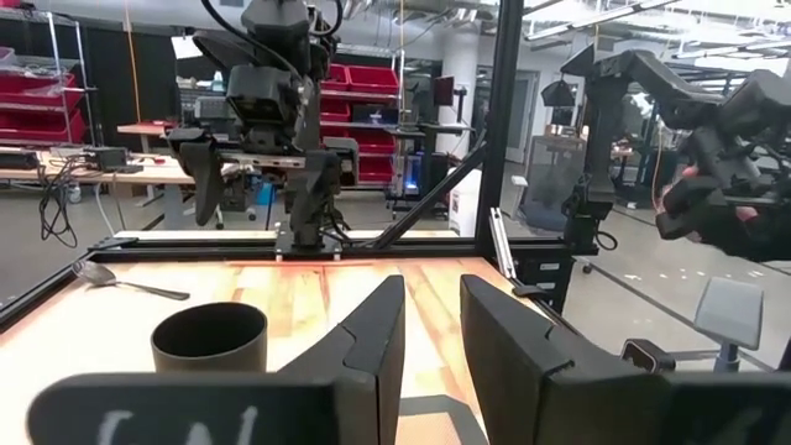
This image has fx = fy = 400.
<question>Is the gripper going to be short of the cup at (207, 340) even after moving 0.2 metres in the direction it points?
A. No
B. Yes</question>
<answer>A</answer>
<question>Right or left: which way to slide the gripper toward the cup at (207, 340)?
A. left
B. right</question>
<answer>A</answer>
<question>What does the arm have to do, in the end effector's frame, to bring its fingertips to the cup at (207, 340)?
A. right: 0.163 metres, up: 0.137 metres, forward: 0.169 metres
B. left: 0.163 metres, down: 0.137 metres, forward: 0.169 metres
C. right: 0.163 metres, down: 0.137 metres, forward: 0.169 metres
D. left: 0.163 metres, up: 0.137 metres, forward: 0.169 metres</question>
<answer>B</answer>
